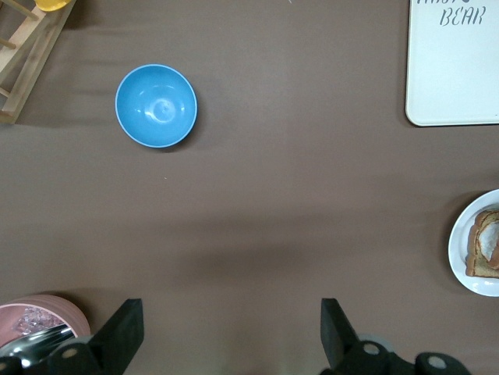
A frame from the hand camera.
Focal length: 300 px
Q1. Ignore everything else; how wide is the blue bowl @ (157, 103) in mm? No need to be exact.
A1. 132 mm

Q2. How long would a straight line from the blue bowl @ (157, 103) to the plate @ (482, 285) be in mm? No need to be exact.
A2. 714 mm

